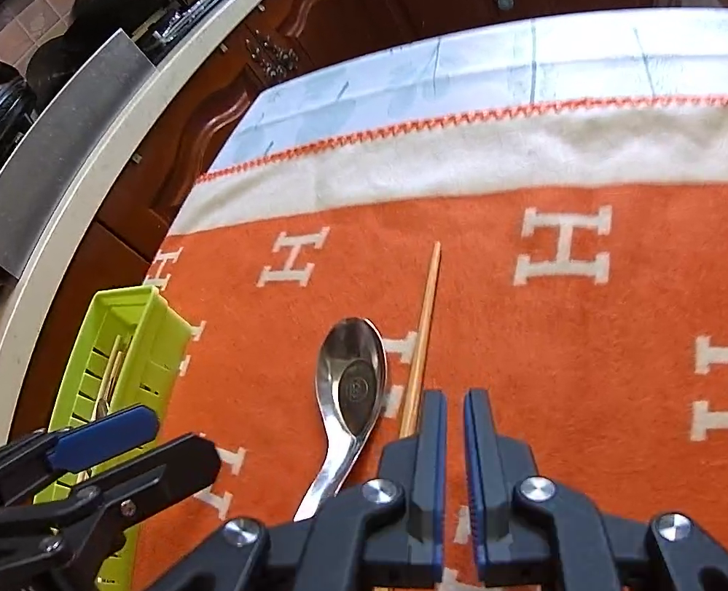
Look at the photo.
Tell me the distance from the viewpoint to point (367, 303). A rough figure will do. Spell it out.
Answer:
Twenty-four centimetres
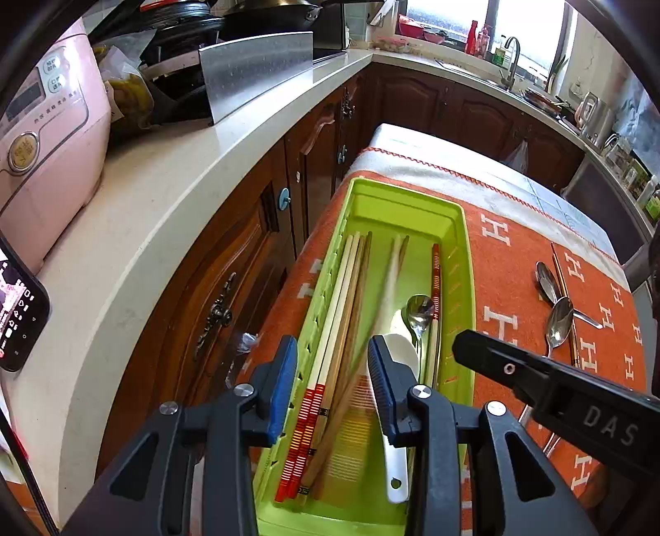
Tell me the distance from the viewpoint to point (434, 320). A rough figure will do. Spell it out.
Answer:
Twenty centimetres
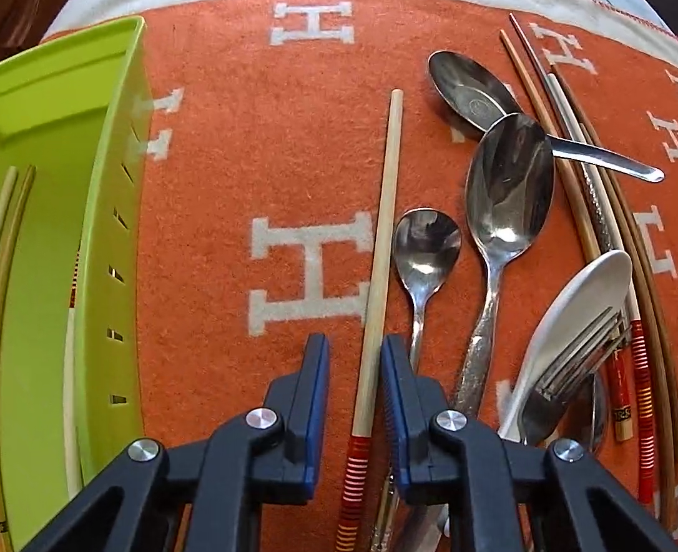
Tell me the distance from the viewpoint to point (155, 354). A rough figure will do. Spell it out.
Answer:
Twelve centimetres
